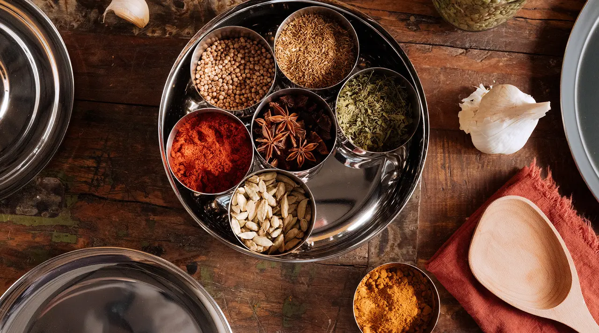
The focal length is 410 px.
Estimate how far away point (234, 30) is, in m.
0.318
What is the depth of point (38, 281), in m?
0.310
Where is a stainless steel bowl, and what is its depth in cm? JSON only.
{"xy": [225, 35], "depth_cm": 32.2}
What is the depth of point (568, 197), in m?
0.341
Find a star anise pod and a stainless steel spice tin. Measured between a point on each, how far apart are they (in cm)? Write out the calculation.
Star anise pod: pixel (271, 141), depth ~ 30.4 cm
Stainless steel spice tin: pixel (310, 97), depth ~ 31.3 cm
Offset in the image plane ~ 4.6 cm
Depth offset = 31.3 - 30.4 = 0.9 cm
Total distance = sqrt(offset in the image plane**2 + depth offset**2) = sqrt(4.6**2 + 0.9**2) = 4.7 cm
